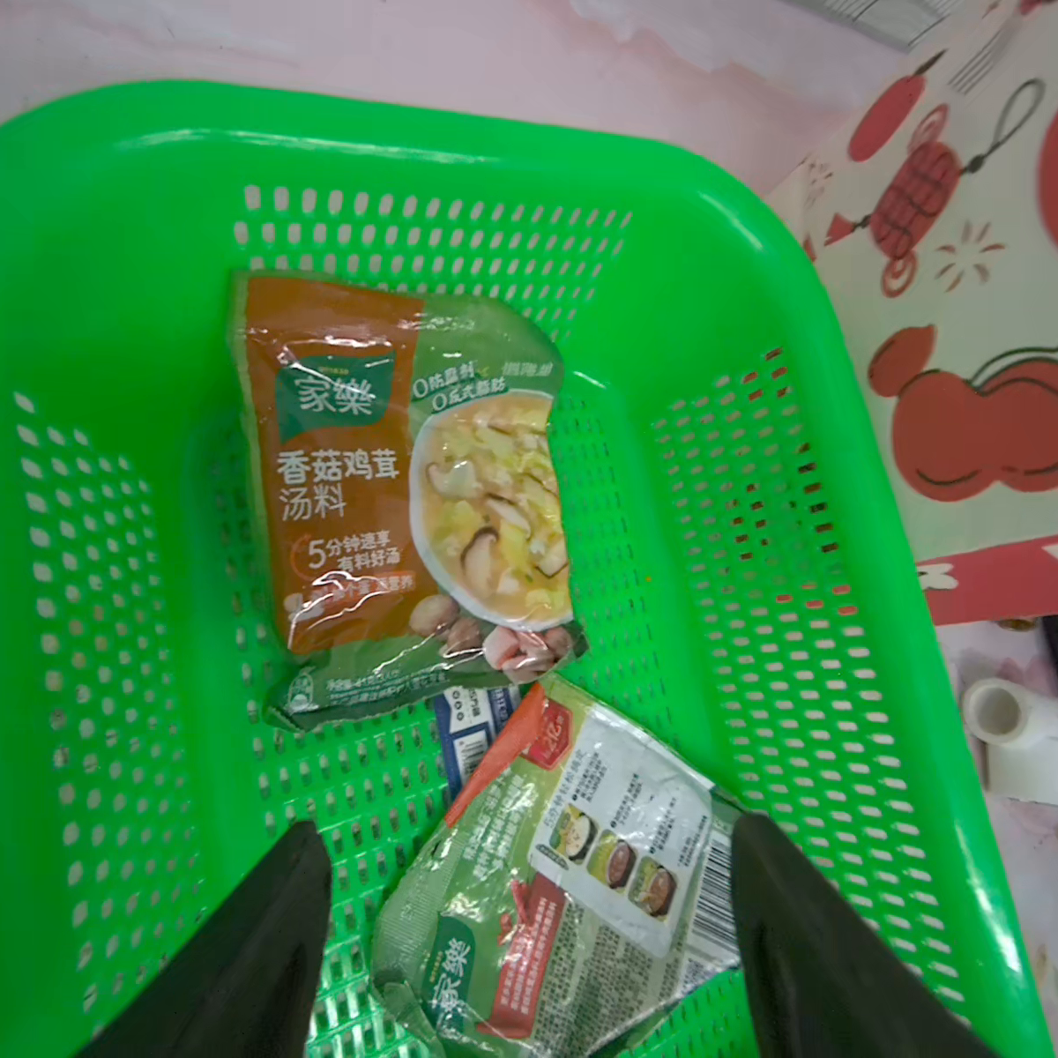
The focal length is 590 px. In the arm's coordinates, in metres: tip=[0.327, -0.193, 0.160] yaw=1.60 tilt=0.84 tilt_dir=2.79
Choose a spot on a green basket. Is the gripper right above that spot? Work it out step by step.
Green basket: pixel (103, 784)
Going straight down, the gripper lands at: (388, 771)
Gap right in the image ≈ -0.076 m
Gap up in the image ≈ 0.005 m, after correcting for the viewing angle (in raw pixels, the point is below the landing spot)
Image right, in the arm's axes = (cos(yaw), sin(yaw)) = (cos(1.60), sin(1.60)) = (-0.029, 1.000)
Image up, in the arm's axes = (-sin(yaw), cos(yaw)) = (-1.000, -0.029)
Move = gap right × image right + gap up × image up = -0.076 × (-0.029, 1.000) + 0.005 × (-1.000, -0.029) = (-0.003, -0.076) m
Target = tip + move = (0.327, -0.193) + (-0.003, -0.076) = (0.324, -0.269) m
Length of the move = √((-0.003)² + (-0.076)²) = 0.076 m
Lined up (within 0.02 m)? 0.076 ≥ 0.02, so no
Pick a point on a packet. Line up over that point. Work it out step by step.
Packet: pixel (555, 920)
Going straight down, the gripper lands at: (388, 771)
Gap right in the image ≈ 0.065 m
Gap up in the image ≈ -0.051 m
Image right, in the arm's axes = (cos(yaw), sin(yaw)) = (cos(1.60), sin(1.60)) = (-0.029, 1.000)
Image up, in the arm's axes = (-sin(yaw), cos(yaw)) = (-1.000, -0.029)
Move = gap right × image right + gap up × image up = 0.065 × (-0.029, 1.000) + (-0.051) × (-1.000, -0.029) = (0.049, 0.066) m
Target = tip + move = (0.327, -0.193) + (0.049, 0.066) = (0.376, -0.127) m
Length of the move = √(0.049² + 0.066²) = 0.082 m
Lined up before the move (within 0.02 m)? 0.082 ≥ 0.02, so no
